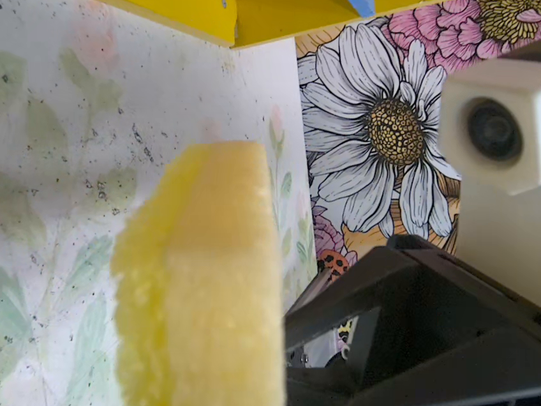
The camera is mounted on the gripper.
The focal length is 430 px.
> Looking at this photo, what's the depth of pixel (157, 80)?
316 mm
> For my depth test, please say which of pixel (87, 24) and pixel (30, 68) is the farther object.
Pixel (87, 24)
> So how far away from us is pixel (62, 329) in this picture?
227 mm
> Tell me how far into the scene pixel (40, 240) sits, measured from the camera.
213 mm
> Tell me the distance from the viewpoint to pixel (513, 81).
126 mm
> How far into the scene is pixel (259, 179), counting from the camera?
76 mm
